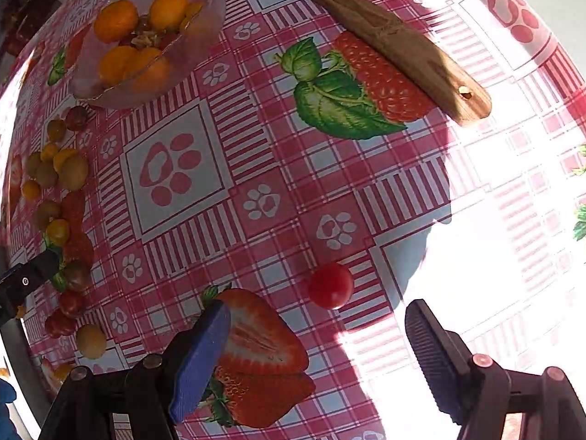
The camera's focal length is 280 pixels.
Does the red tomato near [332, 282] come in narrower than 30mm?
Answer:
Yes
The red strawberry-check cloth near [294, 154] needs to end up where the red tomato near [332, 282] is; how far left/right, up/down and forward/back should it go by the camera's axes? Measure in millimeters.
Answer:
right by 19, down by 63, back by 20
